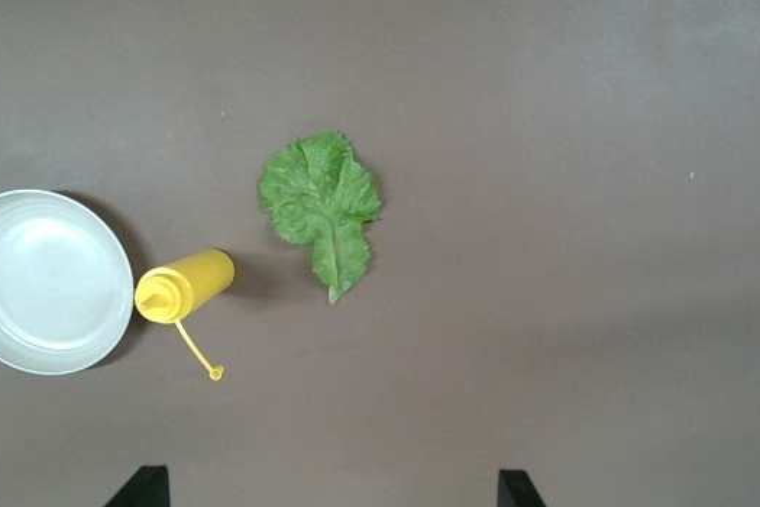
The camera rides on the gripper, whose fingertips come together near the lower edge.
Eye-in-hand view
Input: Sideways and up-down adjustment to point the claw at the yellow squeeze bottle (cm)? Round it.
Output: 15 centimeters left, 2 centimeters up
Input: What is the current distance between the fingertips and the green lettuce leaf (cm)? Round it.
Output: around 44 centimeters
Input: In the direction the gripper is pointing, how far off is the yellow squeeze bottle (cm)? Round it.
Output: around 31 centimeters
